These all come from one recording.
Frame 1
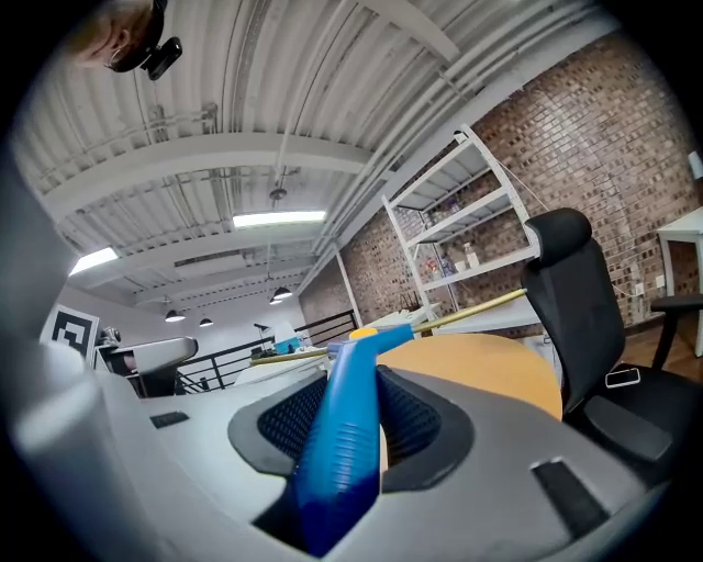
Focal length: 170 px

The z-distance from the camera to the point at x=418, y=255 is two hundred twenty centimetres.
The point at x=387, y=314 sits three hundred six centimetres from the camera.
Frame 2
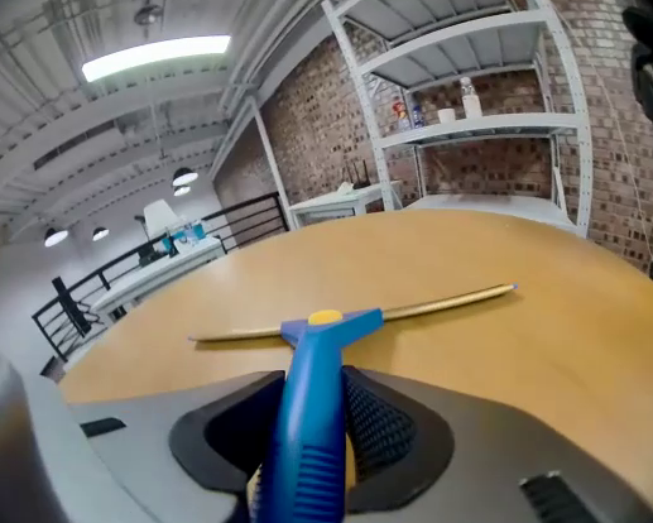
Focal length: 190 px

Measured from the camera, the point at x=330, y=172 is two hundred twenty-six centimetres away.
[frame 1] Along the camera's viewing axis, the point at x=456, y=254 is one hundred seventy-two centimetres out.
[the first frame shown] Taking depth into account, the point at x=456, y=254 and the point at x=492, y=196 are ninety-eight centimetres apart.
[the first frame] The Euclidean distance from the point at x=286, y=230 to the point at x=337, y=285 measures one hundred ninety-eight centimetres.
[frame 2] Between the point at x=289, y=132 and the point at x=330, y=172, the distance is ninety-four centimetres.
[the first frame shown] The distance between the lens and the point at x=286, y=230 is three hundred twenty-four centimetres.
